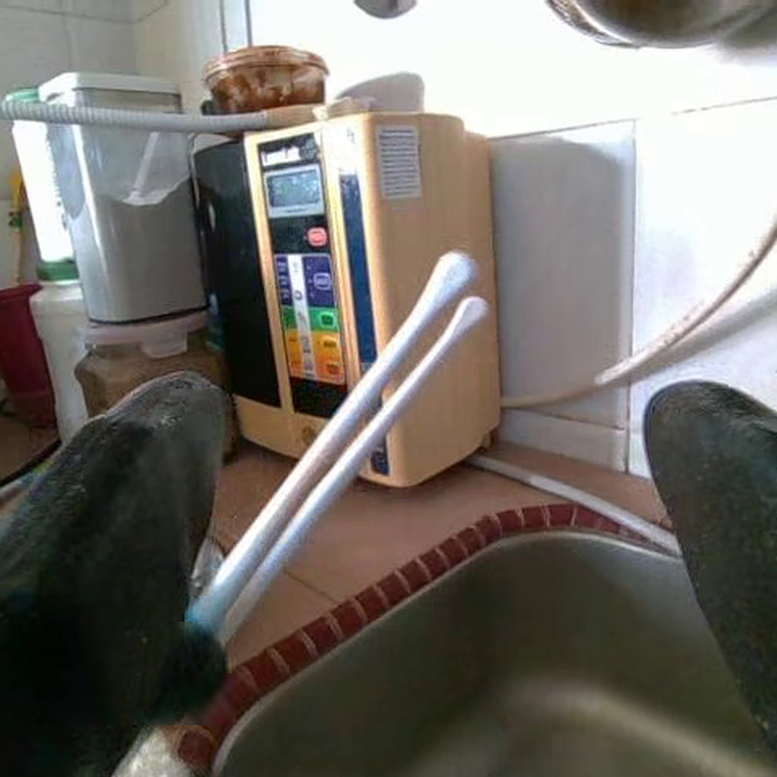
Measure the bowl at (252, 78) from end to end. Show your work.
Physical size ~ 10.9 cm
Edges: (206, 84), (325, 70)
Size in pixels = sqrt((325 - 206)**2 + (84 - 70)**2) = 120 px
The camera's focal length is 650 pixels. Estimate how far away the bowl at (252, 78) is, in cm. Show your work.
Depth = focal length * physical size / size in pixels = 650 * 10.9 / 120 = 59.0 cm
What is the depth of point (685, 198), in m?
0.460
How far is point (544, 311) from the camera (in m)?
0.557
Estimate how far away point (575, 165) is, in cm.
51.4
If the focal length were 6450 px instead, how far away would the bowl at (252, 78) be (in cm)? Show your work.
Depth = focal length * physical size / size in pixels = 6450 * 10.9 / 120 = 585.9 cm
